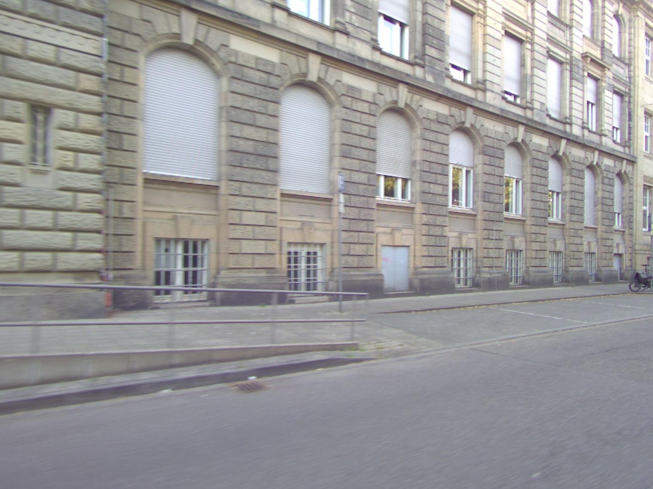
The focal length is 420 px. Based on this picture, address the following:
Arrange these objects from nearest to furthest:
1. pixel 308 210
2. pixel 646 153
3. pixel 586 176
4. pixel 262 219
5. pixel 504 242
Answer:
pixel 262 219, pixel 308 210, pixel 504 242, pixel 586 176, pixel 646 153

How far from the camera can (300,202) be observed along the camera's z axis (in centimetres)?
1188

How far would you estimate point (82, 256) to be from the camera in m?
7.36

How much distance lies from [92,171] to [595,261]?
24.1 metres

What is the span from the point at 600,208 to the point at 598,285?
18.7 ft

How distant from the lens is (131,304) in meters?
8.73

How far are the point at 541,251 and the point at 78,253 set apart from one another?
60.3 ft

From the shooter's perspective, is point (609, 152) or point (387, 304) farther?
point (609, 152)

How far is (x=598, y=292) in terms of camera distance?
16941 millimetres

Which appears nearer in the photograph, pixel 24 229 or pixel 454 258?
pixel 24 229

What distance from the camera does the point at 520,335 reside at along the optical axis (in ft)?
27.1

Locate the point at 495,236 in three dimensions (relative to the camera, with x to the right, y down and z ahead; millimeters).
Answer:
(6710, -315, 17251)

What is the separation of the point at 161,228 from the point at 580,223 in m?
20.9

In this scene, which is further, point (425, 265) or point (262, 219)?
point (425, 265)

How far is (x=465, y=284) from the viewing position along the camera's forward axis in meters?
16.0

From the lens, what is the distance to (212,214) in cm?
1019

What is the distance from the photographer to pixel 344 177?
1245 cm

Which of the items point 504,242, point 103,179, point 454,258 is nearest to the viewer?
point 103,179

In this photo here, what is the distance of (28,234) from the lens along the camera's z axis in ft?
22.5

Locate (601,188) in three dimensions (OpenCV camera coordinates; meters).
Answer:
(14.43, -2.81, 23.13)

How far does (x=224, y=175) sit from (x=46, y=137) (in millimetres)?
3842

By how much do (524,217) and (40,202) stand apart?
17.8m

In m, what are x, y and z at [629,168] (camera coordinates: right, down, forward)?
(17.39, -4.22, 25.34)
